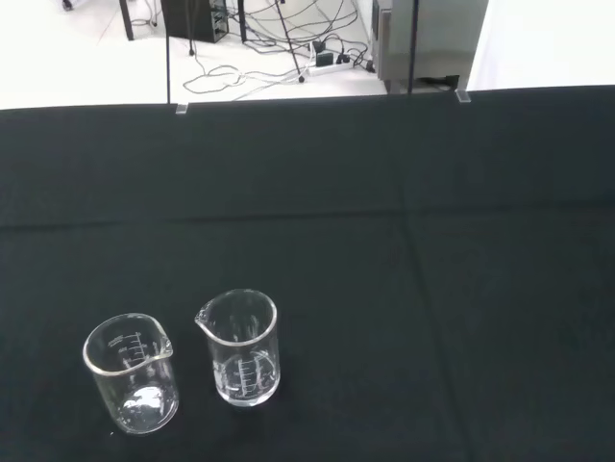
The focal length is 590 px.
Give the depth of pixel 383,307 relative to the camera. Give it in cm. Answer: approximately 66.2 cm
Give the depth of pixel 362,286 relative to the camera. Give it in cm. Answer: approximately 68.9 cm
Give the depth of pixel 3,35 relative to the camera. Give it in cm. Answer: approximately 285.6 cm
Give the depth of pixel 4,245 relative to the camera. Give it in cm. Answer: approximately 75.6 cm
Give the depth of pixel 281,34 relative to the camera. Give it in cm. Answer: approximately 282.3 cm
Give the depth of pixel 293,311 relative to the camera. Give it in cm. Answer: approximately 66.0 cm
